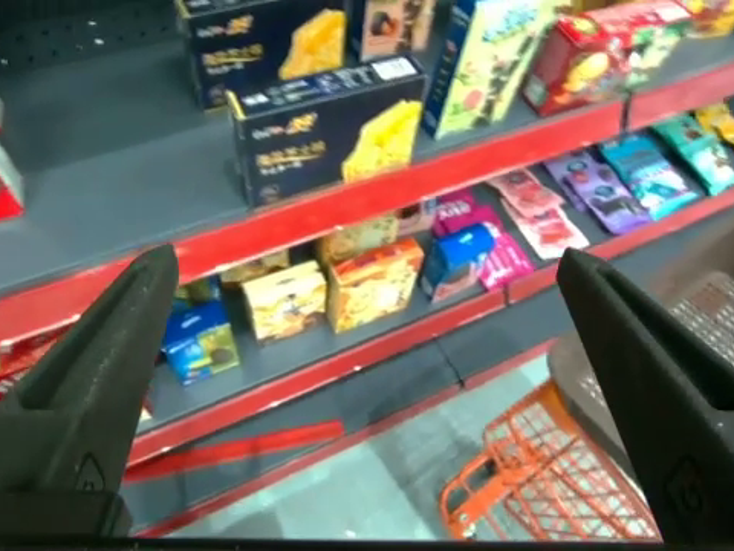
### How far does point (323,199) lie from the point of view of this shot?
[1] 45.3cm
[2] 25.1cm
[1]

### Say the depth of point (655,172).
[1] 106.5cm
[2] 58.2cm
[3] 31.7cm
[1]

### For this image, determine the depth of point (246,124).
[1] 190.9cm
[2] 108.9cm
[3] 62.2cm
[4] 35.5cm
[4]

